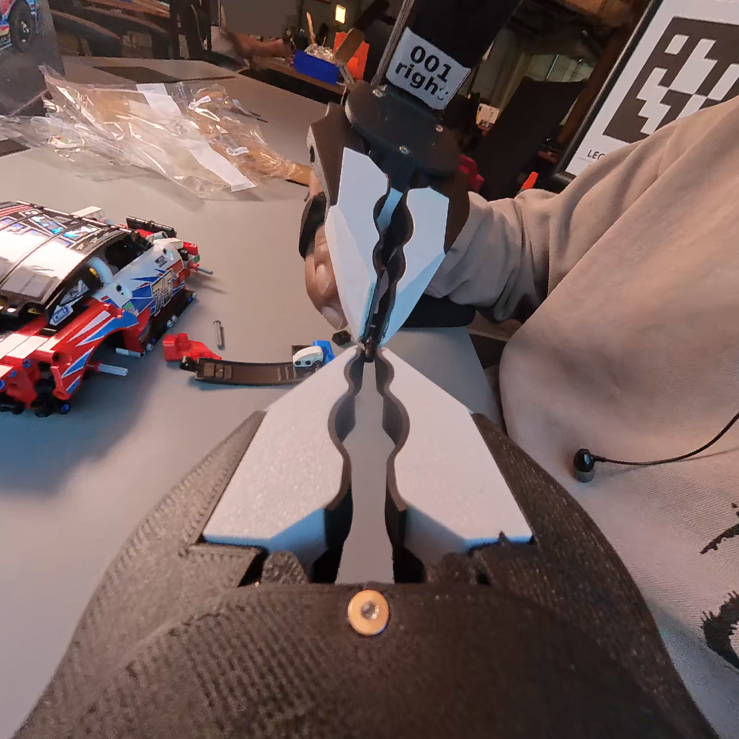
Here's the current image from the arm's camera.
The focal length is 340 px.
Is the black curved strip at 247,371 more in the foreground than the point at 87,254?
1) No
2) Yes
1)
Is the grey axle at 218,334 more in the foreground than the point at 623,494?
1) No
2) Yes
1)
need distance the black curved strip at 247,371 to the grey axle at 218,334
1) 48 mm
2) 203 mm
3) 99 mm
1)
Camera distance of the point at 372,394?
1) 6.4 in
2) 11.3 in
2)
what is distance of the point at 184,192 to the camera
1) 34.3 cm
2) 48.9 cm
2)
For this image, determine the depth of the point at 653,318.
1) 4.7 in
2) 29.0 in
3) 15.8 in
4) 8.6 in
4)
